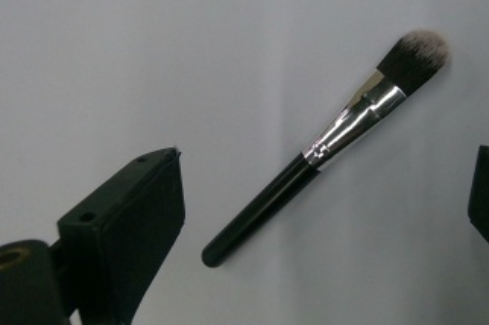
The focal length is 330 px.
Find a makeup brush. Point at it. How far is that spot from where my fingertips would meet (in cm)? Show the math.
Where the fingertips would meet: pixel (318, 164), depth: about 11.4 cm
Makeup brush: pixel (413, 61), depth: about 12.3 cm
Forward = object depth - fingertip depth = 12.3 - 11.4 = 0.9 cm
Right of the fingertips: about 3.7 cm
Down from the fingertips: about -3.8 cm
Total distance = sqrt(forward^2 + right^2 + down^2) = sqrt(0.9^2 + 3.7^2 + (-3.8)^2) = 5.4 cm
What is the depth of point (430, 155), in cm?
13.0
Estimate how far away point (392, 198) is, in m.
0.136
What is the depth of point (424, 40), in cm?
12.4
